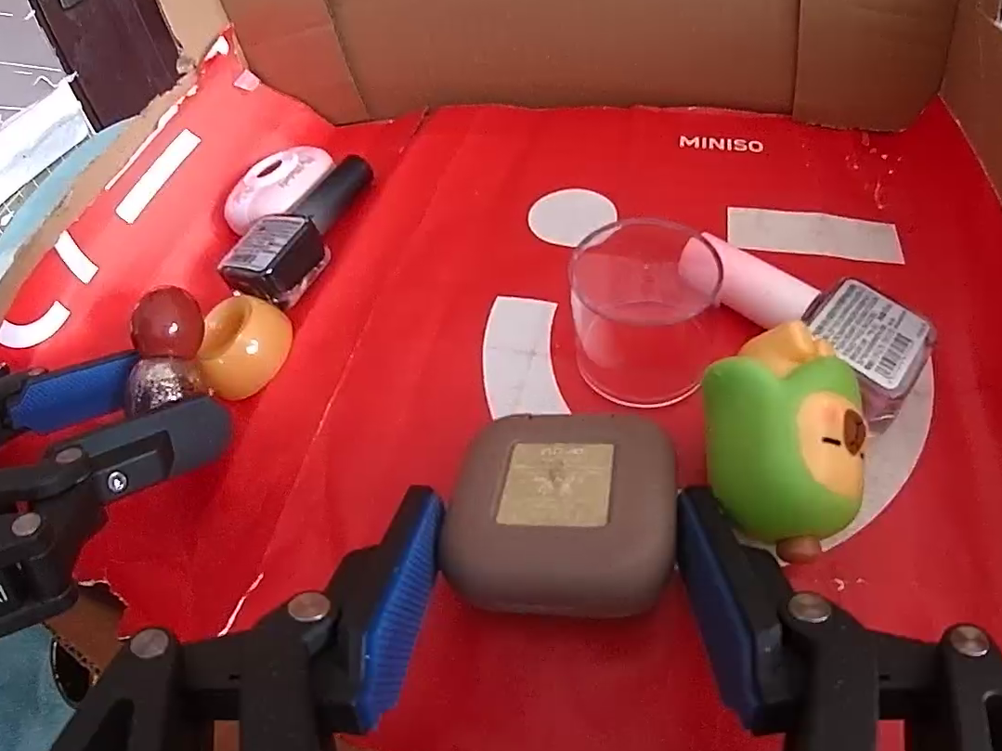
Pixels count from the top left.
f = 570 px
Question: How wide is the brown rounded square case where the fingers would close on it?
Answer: ~4.6 cm

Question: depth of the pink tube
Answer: ~15.5 cm

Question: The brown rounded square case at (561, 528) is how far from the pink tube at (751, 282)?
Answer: ~9.1 cm

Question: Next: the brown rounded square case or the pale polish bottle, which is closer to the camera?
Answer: the brown rounded square case

